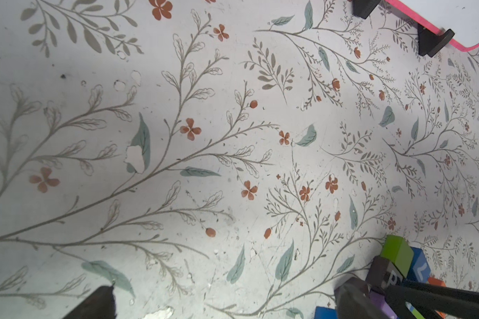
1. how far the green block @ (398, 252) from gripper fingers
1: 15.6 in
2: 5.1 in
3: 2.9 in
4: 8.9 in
4
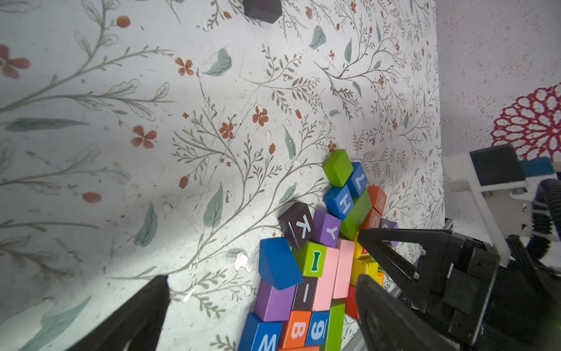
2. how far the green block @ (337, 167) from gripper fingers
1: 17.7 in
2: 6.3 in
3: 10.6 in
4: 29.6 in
2
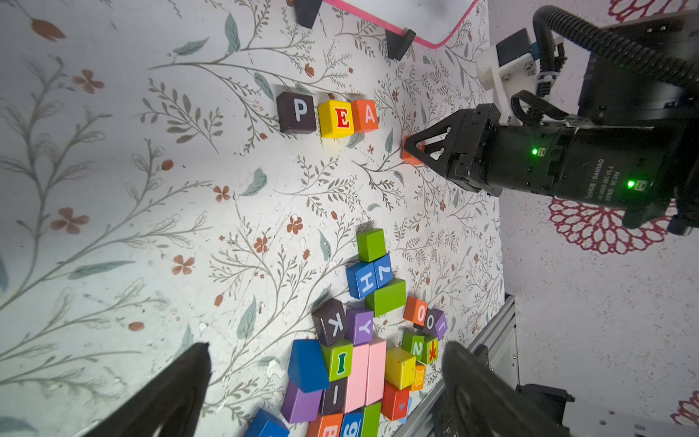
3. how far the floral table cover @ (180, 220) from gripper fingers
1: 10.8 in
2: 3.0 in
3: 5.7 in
3
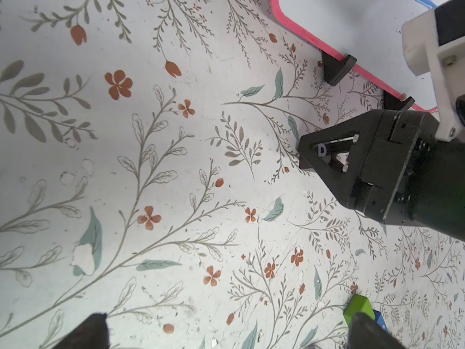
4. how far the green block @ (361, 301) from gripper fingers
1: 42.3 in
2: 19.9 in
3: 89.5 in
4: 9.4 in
4
